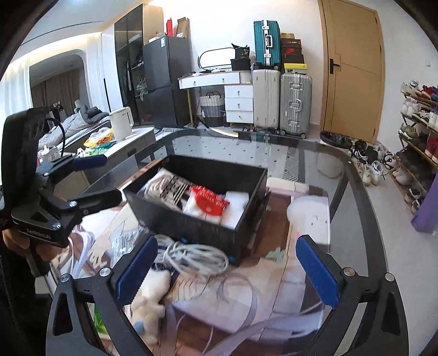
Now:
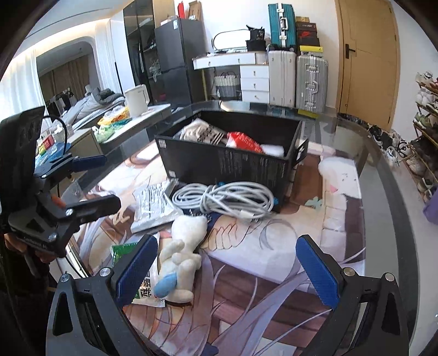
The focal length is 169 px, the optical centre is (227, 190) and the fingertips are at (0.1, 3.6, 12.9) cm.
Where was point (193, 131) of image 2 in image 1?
[156, 185]
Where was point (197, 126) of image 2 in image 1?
[161, 178]
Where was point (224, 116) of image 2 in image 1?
[189, 162]
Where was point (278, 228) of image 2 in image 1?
[235, 283]
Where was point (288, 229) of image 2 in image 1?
[245, 284]
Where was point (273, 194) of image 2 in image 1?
[227, 254]
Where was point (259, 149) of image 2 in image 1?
[221, 202]
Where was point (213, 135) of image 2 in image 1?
[176, 187]
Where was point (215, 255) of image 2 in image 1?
[177, 305]
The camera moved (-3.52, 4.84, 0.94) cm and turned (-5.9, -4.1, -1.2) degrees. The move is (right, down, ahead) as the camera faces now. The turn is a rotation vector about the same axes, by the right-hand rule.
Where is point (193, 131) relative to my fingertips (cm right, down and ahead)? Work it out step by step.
Match in image 1: (156, 185)
Lens distortion: too large to triangulate
Depth by eye ≈ 21.6 cm
Right of the camera ≈ -4.7 cm
Down from the camera ≈ -8.0 cm
Offset = (right, down, depth) − fingertips = (-4.7, -8.0, 21.6) − (0.1, 3.6, 12.9) = (-4.8, -11.6, 8.7) cm
Between the fingers? no
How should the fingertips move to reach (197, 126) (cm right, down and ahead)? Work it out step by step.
Match in image 1: (161, 178)
Lens distortion: too large to triangulate
Depth by eye ≈ 22.6 cm
Right of the camera ≈ -4.2 cm
Down from the camera ≈ -9.1 cm
Offset = (right, down, depth) − fingertips = (-4.2, -9.1, 22.6) − (0.1, 3.6, 12.9) = (-4.3, -12.7, 9.7) cm
Between the fingers? no
